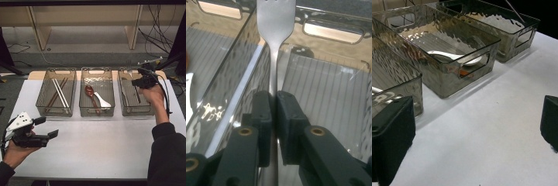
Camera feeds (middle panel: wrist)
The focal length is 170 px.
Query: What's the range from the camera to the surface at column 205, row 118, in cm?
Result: 18.8 cm
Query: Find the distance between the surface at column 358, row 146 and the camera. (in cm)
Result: 23.3 cm
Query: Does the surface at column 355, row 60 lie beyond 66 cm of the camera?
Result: no
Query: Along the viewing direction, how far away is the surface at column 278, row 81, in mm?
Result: 271 mm
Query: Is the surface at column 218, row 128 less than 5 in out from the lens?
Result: no
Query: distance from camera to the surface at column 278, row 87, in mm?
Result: 266 mm
